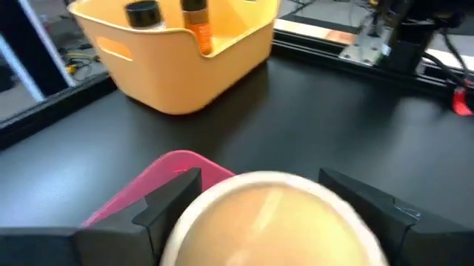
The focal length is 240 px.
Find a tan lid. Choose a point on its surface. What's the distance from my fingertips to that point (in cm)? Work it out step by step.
Where the fingertips would meet: at (261, 177), depth ≈ 11.0 cm
Tan lid: at (267, 219), depth ≈ 8.7 cm
Ahead = object depth − fingertip depth = 8.7 − 11.0 = -2.3 cm
Right of the fingertips ≈ 0.0 cm
Down from the fingertips ≈ 1.2 cm
Straight-line distance = √(ahead² + right² + down²) = √((-2.3)² + 0.0² + 1.2²) = 2.6 cm
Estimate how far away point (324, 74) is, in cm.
38.7
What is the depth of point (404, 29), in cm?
32.1
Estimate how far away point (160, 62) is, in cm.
24.9
